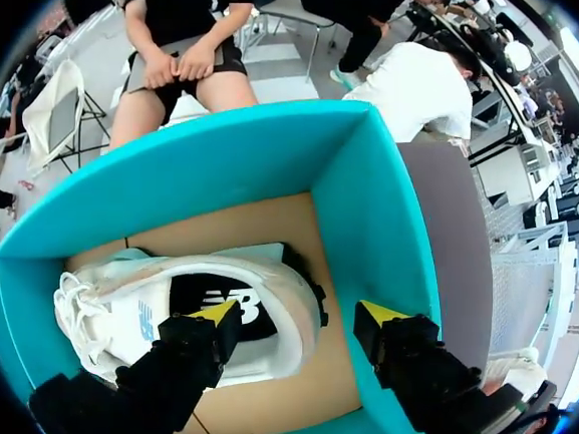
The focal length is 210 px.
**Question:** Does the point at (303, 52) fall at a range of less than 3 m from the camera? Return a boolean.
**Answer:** True

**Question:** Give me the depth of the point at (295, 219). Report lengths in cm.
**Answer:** About 20.9 cm

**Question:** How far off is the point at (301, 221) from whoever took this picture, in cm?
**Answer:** About 21.0 cm

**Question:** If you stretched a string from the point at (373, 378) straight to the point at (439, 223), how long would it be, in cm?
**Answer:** About 22.2 cm

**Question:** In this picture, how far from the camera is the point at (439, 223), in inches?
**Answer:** About 9.7 in

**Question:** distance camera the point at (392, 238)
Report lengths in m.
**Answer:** About 0.096 m

